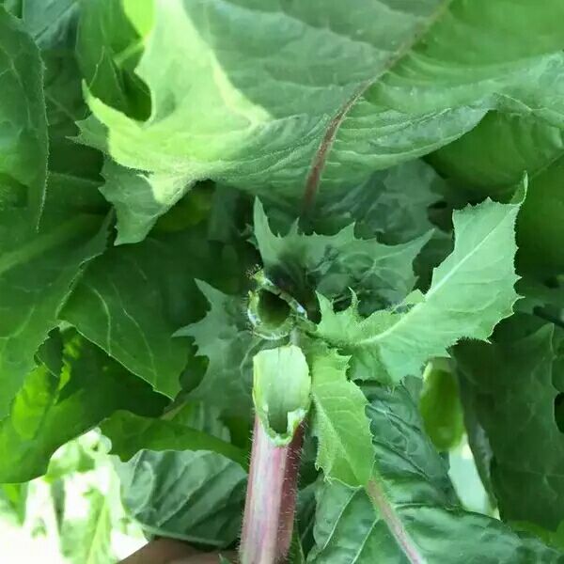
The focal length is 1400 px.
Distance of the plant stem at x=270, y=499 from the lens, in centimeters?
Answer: Close to 45.8cm.
